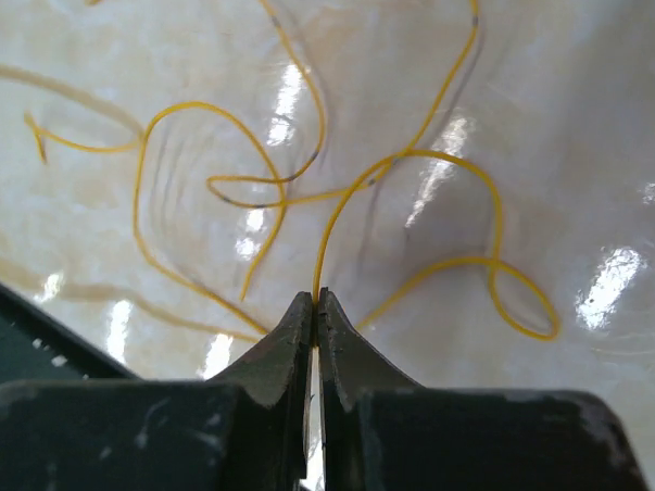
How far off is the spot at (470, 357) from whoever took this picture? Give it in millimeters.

149 mm

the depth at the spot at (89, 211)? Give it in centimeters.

20.6 cm

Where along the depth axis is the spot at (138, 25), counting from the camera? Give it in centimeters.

17.4 cm

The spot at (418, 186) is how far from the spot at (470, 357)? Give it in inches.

2.5 in

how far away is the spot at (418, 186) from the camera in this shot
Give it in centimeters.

14.4 cm

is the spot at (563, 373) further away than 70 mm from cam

yes

